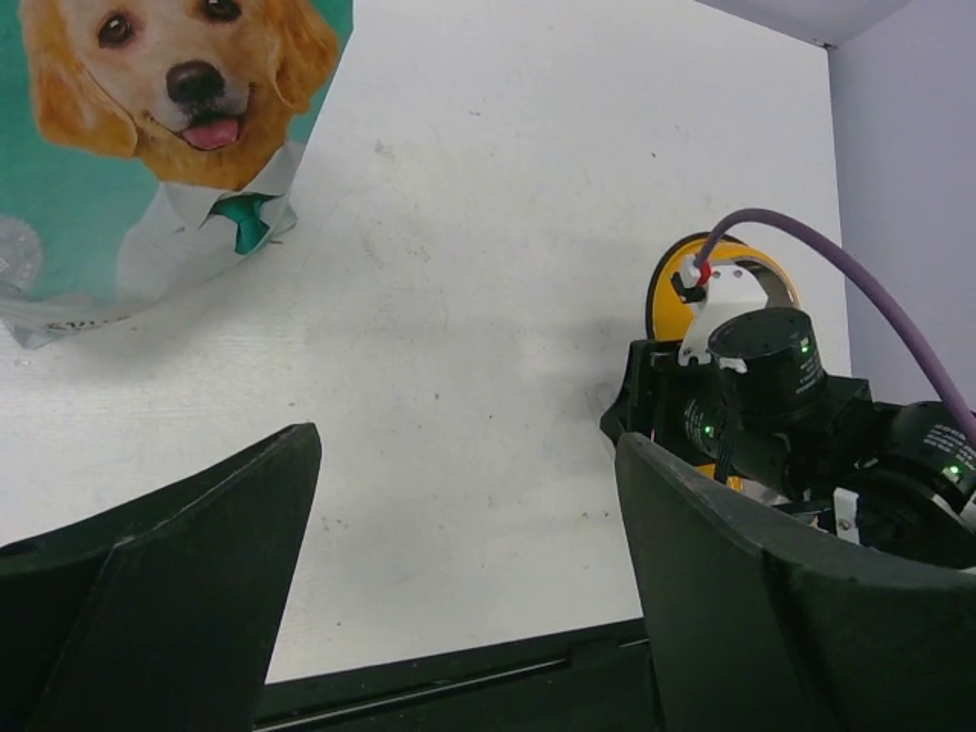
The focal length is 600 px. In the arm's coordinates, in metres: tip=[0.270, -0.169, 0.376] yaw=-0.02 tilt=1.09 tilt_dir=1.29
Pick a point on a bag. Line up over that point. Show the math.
Bag: at (157, 118)
Going straight down, the gripper lands at: (281, 451)
Gap right in the image ≈ -0.085 m
Gap up in the image ≈ 0.130 m
Image right, in the arm's axes = (cos(yaw), sin(yaw)) = (cos(-0.02), sin(-0.02)) = (1.000, -0.020)
Image up, in the arm's axes = (-sin(yaw), cos(yaw)) = (0.020, 1.000)
Move = gap right · image right + gap up · image up = -0.085 · (1.000, -0.020) + 0.130 · (0.020, 1.000) = (-0.082, 0.132) m
Goal = tip + move = (0.270, -0.169) + (-0.082, 0.132) = (0.188, -0.037) m
Distance to move = √((-0.082)² + 0.132²) = 0.155 m
Lined up before the move (within 0.02 m)? 0.155 ≥ 0.02, so no
